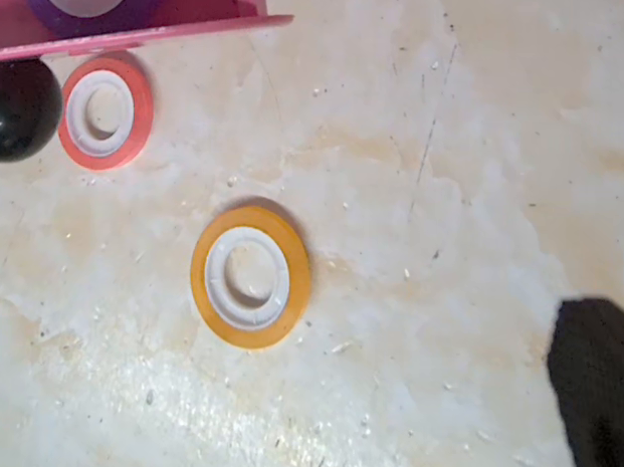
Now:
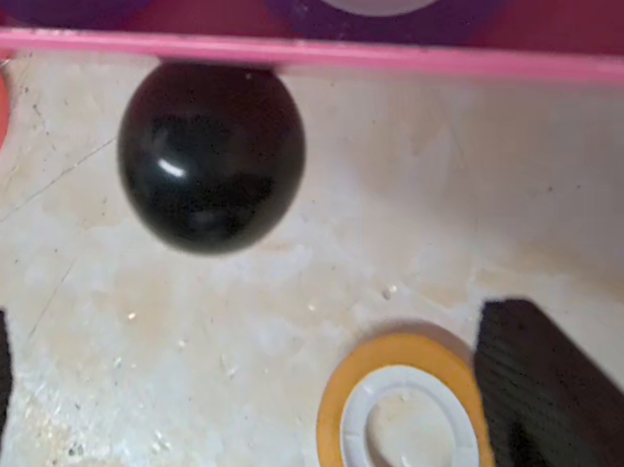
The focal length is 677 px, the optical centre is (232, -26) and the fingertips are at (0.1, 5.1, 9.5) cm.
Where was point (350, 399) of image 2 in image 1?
[209, 256]
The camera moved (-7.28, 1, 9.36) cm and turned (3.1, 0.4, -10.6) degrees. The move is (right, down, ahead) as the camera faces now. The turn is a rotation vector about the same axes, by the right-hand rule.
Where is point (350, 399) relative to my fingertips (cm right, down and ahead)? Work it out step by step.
In image 1: (209, 256)
Lens distortion: small
Corrected for the turn = (209, 256) rotated by (-3.1, -0.4, 10.6) degrees = (147, 290)
Shift in x = 147 - 350 = -203 px
Pixels from centre = 147 - 232 = -85 px
Depth = (focal length * move right - pixels from centre * move ahead) / shift = (677 * (-7.28) - (-85) * 9.36) / (-203) = (-4928.56 - (-795.6)) / (-203) = -4132.96 / (-203) = 20.4 cm
Right of the camera: about 3.5 cm
Down from the camera: about 12.0 cm
From the fingertips = (right, down, depth) - fingertips = (3.5, 12.0, 20.4) - (0.1, 5.1, 9.5) = (3.4, 6.9, 10.9) cm
Between the fingers? no
